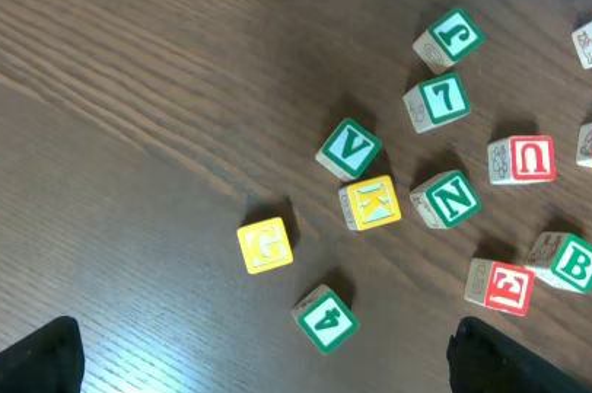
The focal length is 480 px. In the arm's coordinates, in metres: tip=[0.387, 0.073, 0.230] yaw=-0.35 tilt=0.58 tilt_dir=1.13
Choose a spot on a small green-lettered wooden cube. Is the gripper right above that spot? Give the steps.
Small green-lettered wooden cube: pixel (322, 315)
Where the gripper would land: (240, 266)
Error right in the picture ~ 0.053 m
Error up in the picture ~ -0.029 m
Picture right, in the arm's axes = (cos(yaw), sin(yaw)) = (cos(-0.35), sin(-0.35)) = (0.939, -0.343)
Picture up, in the arm's axes = (-sin(yaw), cos(yaw)) = (0.343, 0.939)
Move = error right * picture right + error up * picture up = 0.053 * (0.939, -0.343) + (-0.029) * (0.343, 0.939) = (0.040, -0.045) m
Target = tip + move = (0.387, 0.073) + (0.040, -0.045) = (0.427, 0.028) m
Distance to move = sqrt(0.040**2 + (-0.045)**2) = 0.060 m
Lined up (within 0.02 m)? 0.060 >= 0.02, so no
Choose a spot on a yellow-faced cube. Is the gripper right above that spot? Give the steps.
Yellow-faced cube: pixel (264, 245)
Where the gripper would land: (240, 266)
Error right in the picture ~ 0.016 m
Error up in the picture ~ 0.015 m
Picture right, in the arm's axes = (cos(yaw), sin(yaw)) = (cos(-0.35), sin(-0.35)) = (0.939, -0.343)
Picture up, in the arm's axes = (-sin(yaw), cos(yaw)) = (0.343, 0.939)
Move = error right * picture right + error up * picture up = 0.016 * (0.939, -0.343) + 0.015 * (0.343, 0.939) = (0.020, 0.009) m
Target = tip + move = (0.387, 0.073) + (0.020, 0.009) = (0.407, 0.082) m
Distance to move = sqrt(0.020**2 + 0.009**2) = 0.022 m
Lined up (within 0.02 m)? 0.022 >= 0.02, so no
